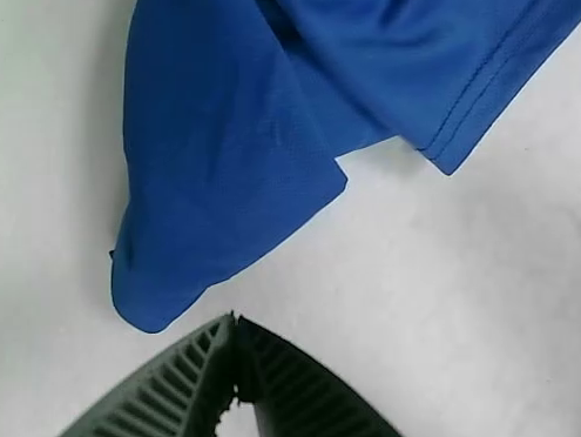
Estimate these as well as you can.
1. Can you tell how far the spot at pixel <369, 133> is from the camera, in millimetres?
It's 209 mm away.
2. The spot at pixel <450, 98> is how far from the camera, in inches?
It's roughly 8.2 in from the lens.
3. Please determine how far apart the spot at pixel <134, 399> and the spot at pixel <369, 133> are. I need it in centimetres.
Estimated: 14.5 cm.
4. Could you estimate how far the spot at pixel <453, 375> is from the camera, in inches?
It's about 9.2 in away.
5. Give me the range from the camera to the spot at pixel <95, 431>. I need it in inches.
About 3.4 in from the camera.
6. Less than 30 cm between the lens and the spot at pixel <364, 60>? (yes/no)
Yes
